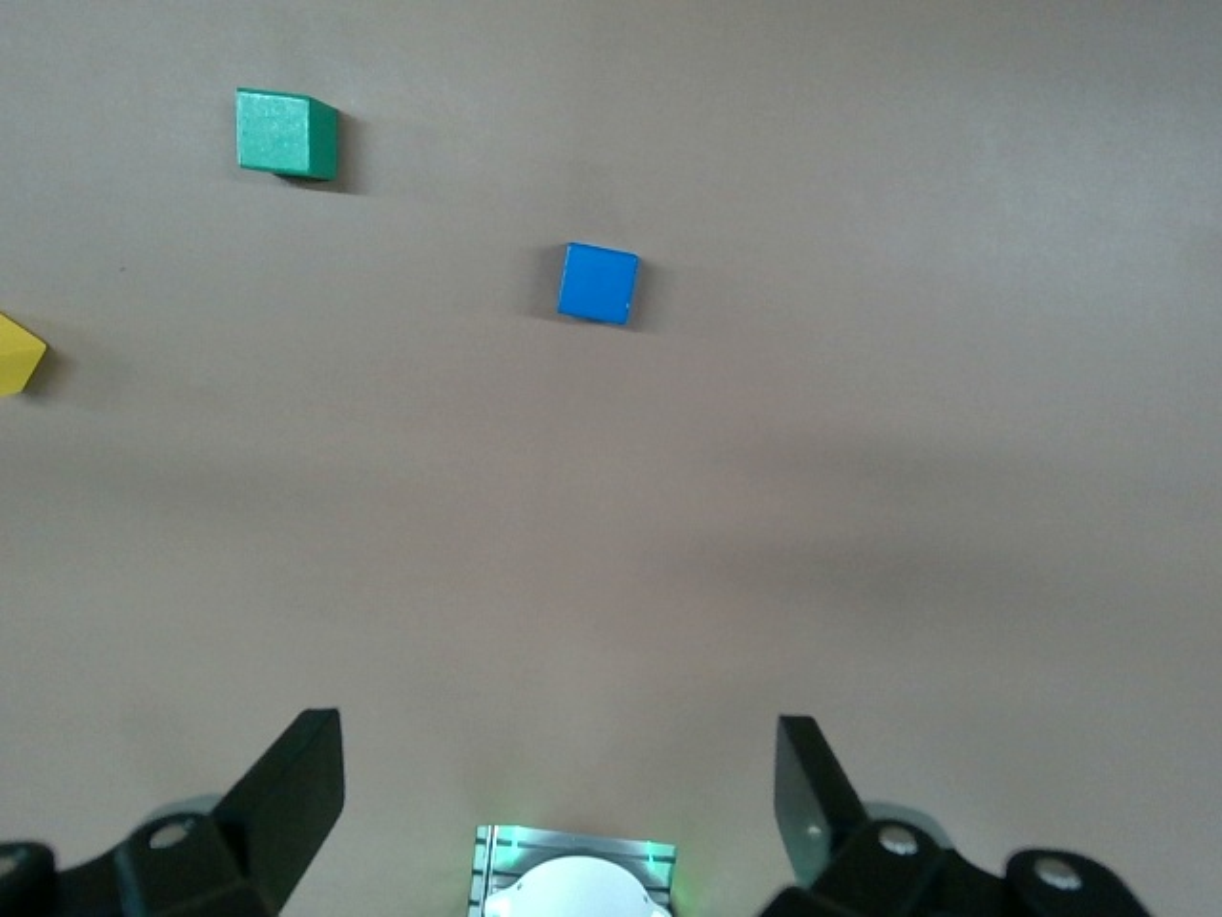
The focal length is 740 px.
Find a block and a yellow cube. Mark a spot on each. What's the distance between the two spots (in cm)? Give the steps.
Block: pixel (287, 132), depth ≈ 48.7 cm
Yellow cube: pixel (23, 348), depth ≈ 55.3 cm
Offset across the image ≈ 26.5 cm
Depth offset = 55.3 − 48.7 = 6.6 cm
Total distance = √(offset across the image² + depth offset²) = √(26.5² + 6.6²) = 27.3 cm
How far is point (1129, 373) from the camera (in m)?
0.593
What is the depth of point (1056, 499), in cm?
62.5
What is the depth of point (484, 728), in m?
0.684
